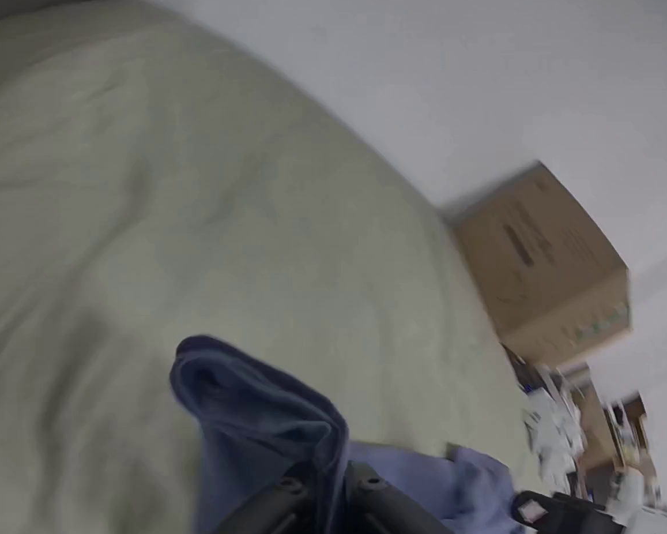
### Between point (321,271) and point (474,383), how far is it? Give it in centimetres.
40.8 cm

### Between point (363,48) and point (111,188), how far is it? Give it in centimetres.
87.6 cm

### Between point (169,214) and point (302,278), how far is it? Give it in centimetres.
16.6 cm

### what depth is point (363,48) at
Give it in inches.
33.6 in

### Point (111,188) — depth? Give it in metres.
0.261 m

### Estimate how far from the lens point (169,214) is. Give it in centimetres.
29.6 cm

